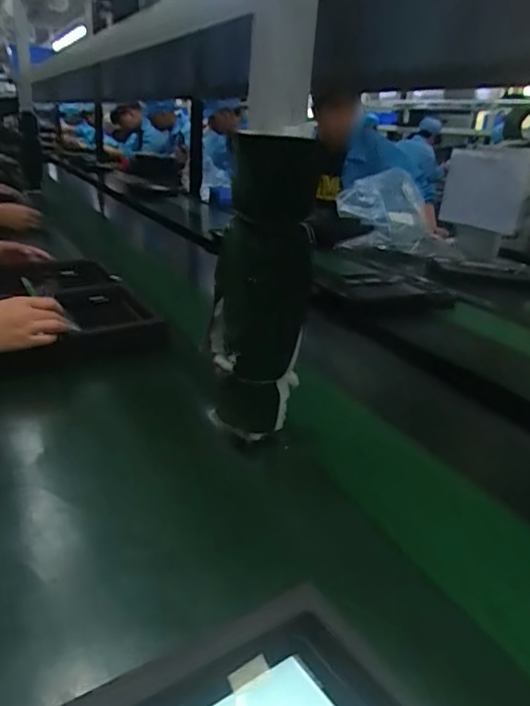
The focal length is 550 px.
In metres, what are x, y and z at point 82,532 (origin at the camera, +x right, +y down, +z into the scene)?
(-0.145, 0.143, 0.434)

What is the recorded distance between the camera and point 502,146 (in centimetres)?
150.7

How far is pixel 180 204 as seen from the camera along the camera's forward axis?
2311mm

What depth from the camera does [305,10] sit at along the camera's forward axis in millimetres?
440

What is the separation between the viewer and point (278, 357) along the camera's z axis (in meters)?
0.536

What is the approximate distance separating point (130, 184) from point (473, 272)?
1.925 m

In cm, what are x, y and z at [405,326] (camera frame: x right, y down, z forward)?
(29.3, -5.6, 113.9)

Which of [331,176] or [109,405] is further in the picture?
[331,176]

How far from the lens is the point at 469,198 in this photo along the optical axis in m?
1.655

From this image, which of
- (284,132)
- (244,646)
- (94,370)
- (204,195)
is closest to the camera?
(244,646)

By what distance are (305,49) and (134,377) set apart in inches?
18.49

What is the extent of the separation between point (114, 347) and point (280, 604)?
487 millimetres

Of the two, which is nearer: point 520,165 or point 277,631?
point 277,631

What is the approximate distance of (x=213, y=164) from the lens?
2.818 metres

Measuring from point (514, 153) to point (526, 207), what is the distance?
0.170m

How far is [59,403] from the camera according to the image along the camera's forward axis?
28.34 inches

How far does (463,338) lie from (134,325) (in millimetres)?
722

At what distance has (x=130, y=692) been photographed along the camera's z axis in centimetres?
28.6

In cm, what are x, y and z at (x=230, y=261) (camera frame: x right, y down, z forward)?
(-3.3, -8.6, 51.3)

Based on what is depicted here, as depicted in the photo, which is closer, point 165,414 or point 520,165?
point 165,414

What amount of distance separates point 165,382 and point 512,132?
4.482ft

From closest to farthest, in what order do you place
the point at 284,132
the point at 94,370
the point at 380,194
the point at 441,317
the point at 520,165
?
1. the point at 284,132
2. the point at 94,370
3. the point at 441,317
4. the point at 520,165
5. the point at 380,194

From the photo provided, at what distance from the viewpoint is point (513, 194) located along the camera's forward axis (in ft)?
5.143
